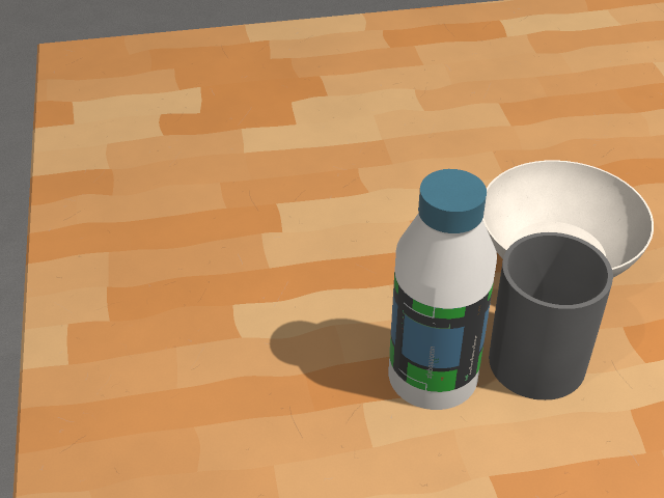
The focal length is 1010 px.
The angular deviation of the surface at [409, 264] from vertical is 23°.
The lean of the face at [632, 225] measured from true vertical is 31°.
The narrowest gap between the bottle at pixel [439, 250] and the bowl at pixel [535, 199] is 1.8 in.
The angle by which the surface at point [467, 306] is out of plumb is 1°.
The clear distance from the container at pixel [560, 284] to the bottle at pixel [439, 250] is 0.3 in.
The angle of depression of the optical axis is 44°.
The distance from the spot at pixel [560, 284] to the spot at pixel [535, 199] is 3.7 in.
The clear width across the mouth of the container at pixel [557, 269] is 1.9 in.
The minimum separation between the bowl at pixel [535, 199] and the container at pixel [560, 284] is 0.2 in.
